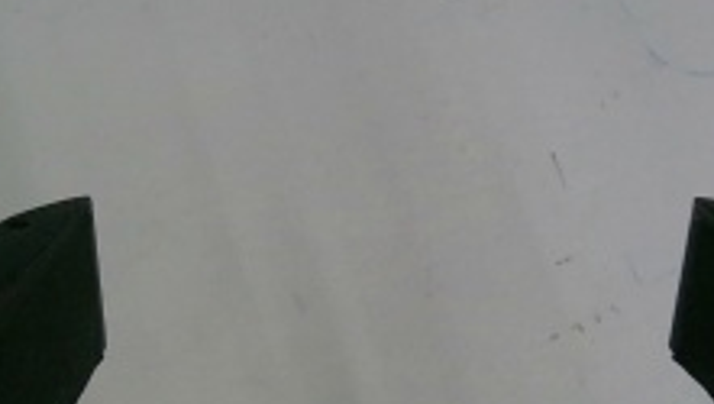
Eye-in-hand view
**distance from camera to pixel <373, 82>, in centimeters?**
29.8

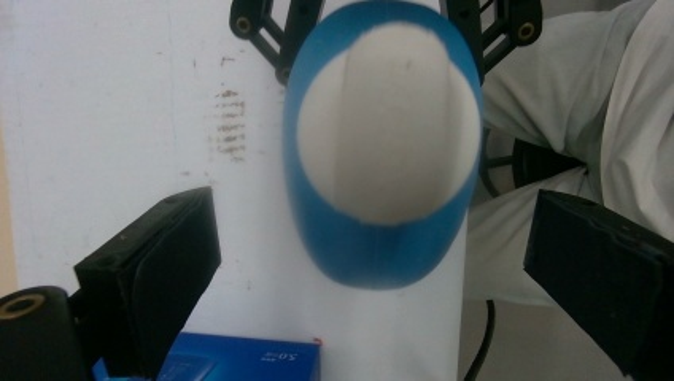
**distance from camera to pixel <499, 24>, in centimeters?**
12.0

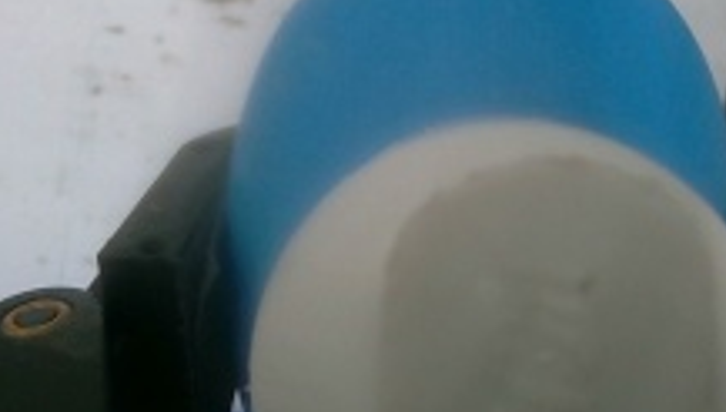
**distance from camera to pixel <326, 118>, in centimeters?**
7.4

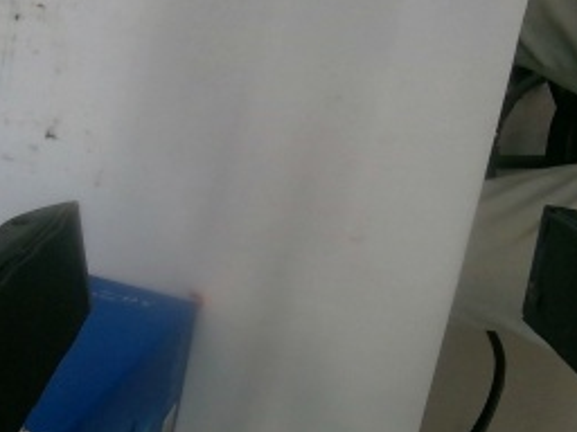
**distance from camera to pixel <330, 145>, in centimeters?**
28.3

